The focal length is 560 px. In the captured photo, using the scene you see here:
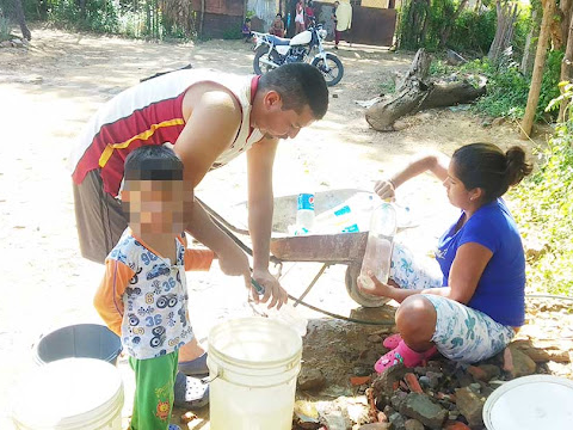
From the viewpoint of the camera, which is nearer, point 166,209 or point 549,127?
point 166,209

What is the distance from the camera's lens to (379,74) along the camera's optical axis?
503 inches

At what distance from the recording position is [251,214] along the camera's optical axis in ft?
8.88

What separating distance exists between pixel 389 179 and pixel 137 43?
534 inches

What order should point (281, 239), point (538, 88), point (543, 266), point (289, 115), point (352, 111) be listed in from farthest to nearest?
point (352, 111), point (538, 88), point (543, 266), point (281, 239), point (289, 115)

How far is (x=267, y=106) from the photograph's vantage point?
7.44ft

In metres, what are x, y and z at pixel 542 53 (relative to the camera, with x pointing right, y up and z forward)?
(3.16, 2.00, 6.86)

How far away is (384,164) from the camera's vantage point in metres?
6.94

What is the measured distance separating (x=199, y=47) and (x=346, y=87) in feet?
19.2

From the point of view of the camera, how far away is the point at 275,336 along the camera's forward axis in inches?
81.6

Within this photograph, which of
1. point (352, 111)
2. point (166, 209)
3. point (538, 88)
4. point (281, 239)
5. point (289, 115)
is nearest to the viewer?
point (166, 209)

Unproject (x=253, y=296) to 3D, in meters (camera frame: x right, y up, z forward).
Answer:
(-0.14, -0.35, 2.42)

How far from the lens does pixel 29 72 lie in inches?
415

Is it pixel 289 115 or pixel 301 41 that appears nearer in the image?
pixel 289 115

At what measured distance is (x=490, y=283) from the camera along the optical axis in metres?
2.58

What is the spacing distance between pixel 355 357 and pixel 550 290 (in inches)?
58.3

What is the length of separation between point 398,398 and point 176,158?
1386 millimetres

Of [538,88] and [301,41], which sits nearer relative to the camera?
[538,88]

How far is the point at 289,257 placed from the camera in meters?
2.91

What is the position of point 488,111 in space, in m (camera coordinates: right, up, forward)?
(3.01, 1.53, 8.28)

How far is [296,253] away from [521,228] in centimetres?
267

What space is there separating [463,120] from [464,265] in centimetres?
635

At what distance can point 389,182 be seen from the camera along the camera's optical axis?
306cm
